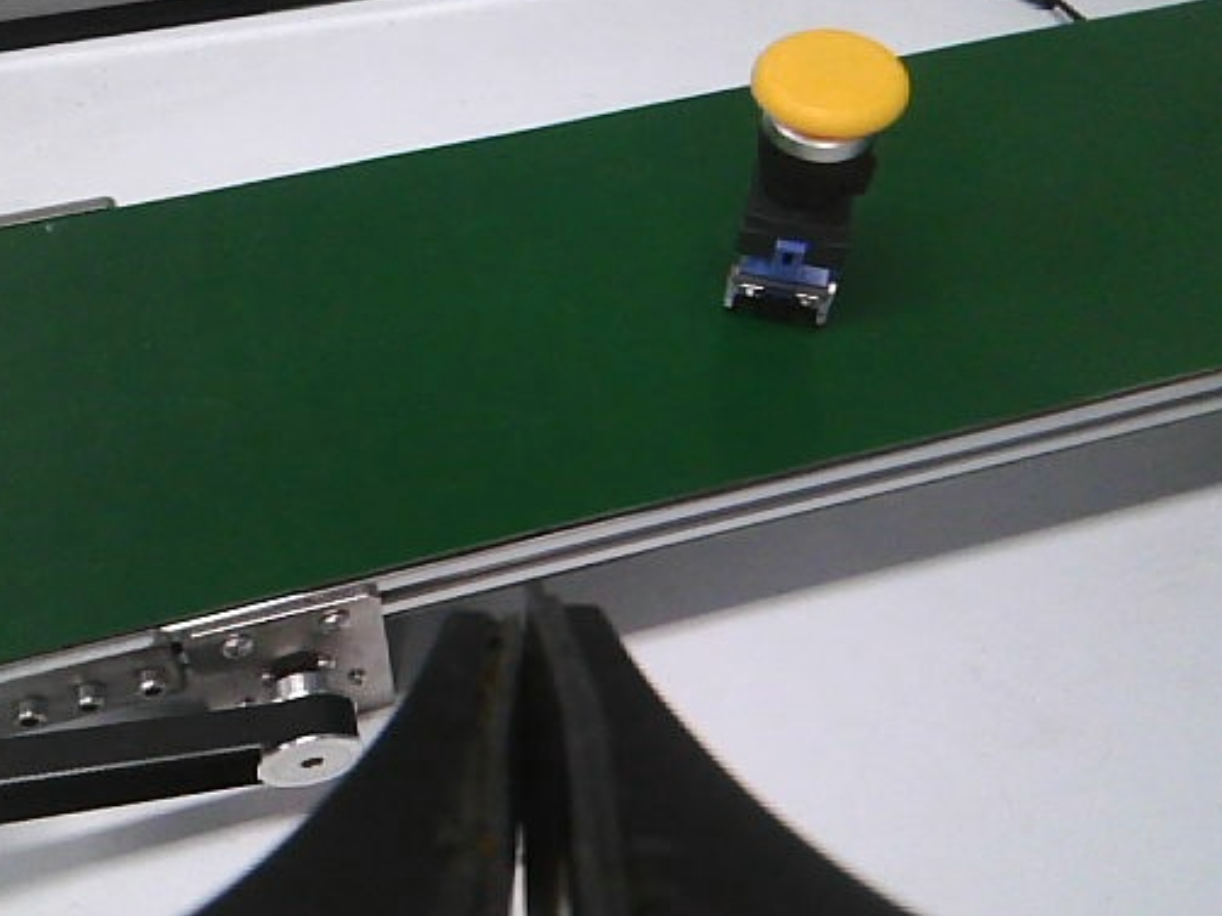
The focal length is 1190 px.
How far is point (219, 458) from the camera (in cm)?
32.1
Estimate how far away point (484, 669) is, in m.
0.105
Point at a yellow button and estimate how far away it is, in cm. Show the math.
Position in the image: (824, 81)
Opposite edges: (751, 83), (907, 83)
Span in the image = 907 − 751 = 156 px
Actual span ≈ 3.6 cm
Distance from the camera = focal length × actual span / span in the image = 1190 × 3.6 / 156 = 27.5 cm
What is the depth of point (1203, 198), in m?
0.371
